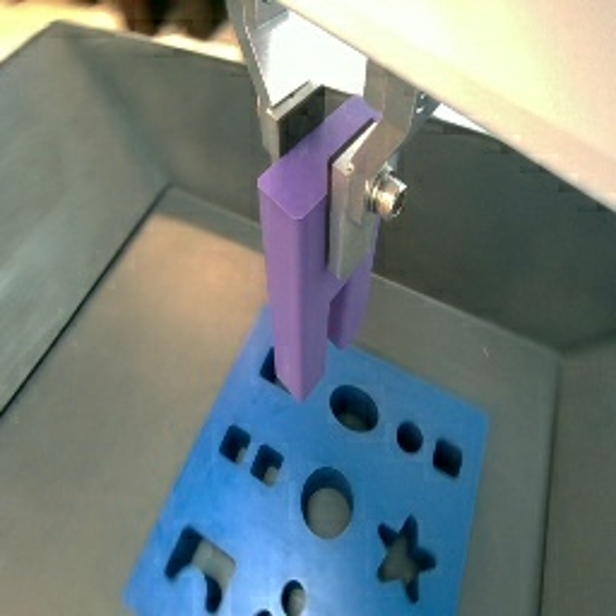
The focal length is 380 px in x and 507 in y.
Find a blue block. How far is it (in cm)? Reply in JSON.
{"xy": [246, 528], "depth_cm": 30.0}
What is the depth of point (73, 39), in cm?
49.2
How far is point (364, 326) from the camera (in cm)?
43.2
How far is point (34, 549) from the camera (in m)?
0.349
